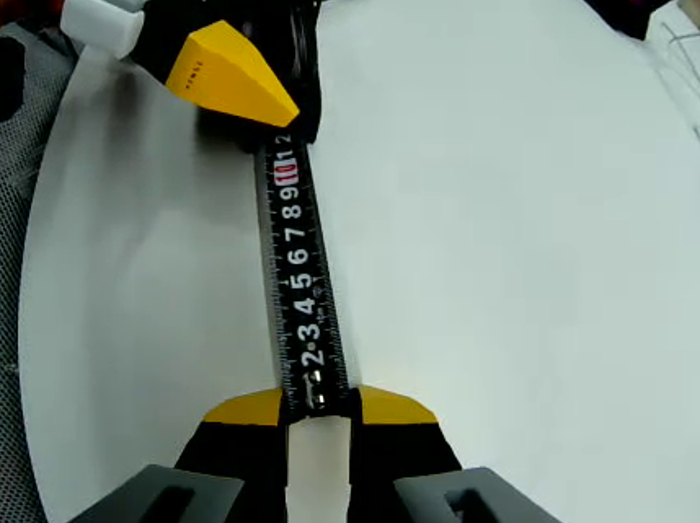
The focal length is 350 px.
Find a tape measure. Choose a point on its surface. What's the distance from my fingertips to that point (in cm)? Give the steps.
Where the fingertips would meet: at (331, 373), depth ≈ 12.5 cm
Tape measure: at (314, 382), depth ≈ 10.6 cm
Ahead = object depth - fingertip depth = 10.6 - 12.5 = -1.9 cm
Right of the fingertips ≈ -0.6 cm
Down from the fingertips ≈ -0.6 cm
Distance = √(ahead² + right² + down²) = √((-1.9)² + (-0.6)² + (-0.6)²) = 2.1 cm
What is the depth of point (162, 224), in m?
0.153
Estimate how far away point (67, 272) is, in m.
0.145
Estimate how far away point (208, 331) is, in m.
0.134
